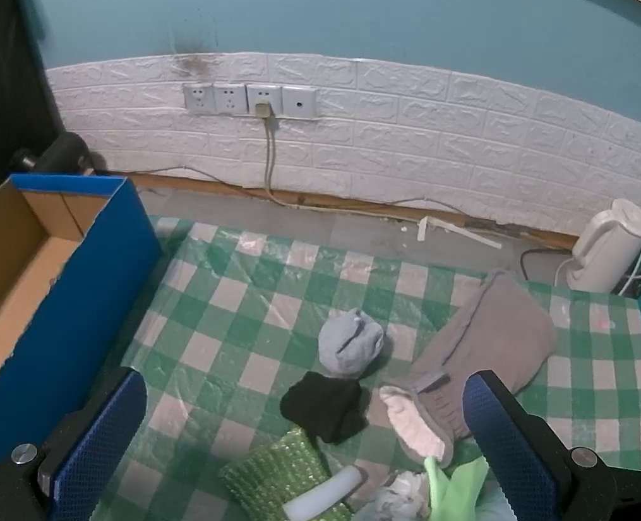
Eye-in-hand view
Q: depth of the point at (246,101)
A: I'd estimate 86.7 cm.
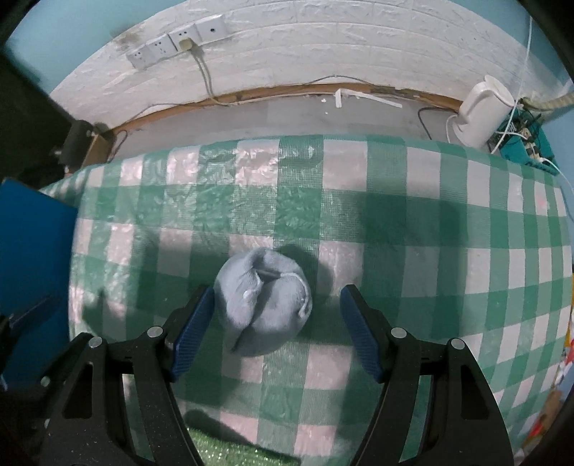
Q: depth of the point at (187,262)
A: I'd estimate 15.4 cm.
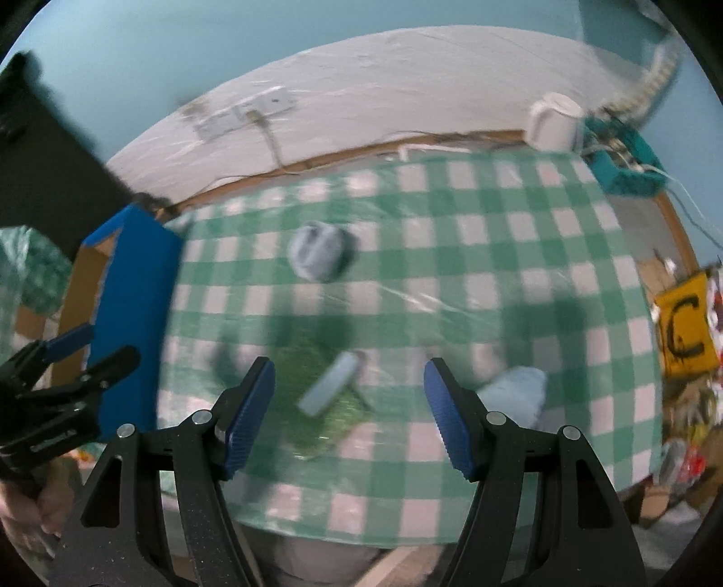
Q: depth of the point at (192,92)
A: I'd estimate 57.9 cm.
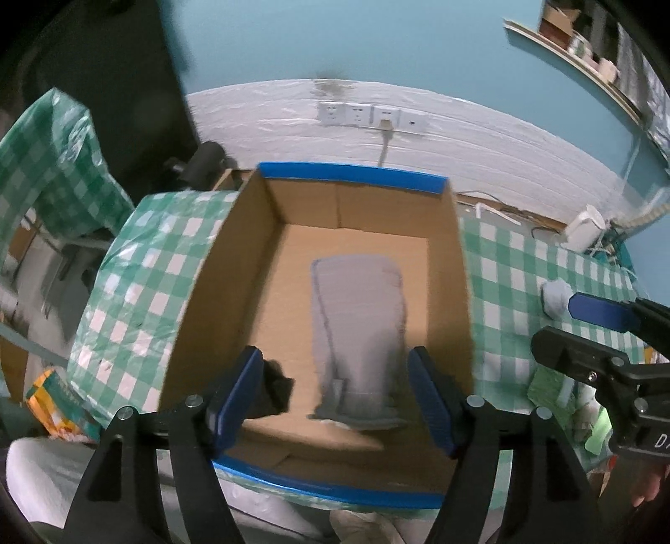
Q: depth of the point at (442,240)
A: I'd estimate 26.3 cm.
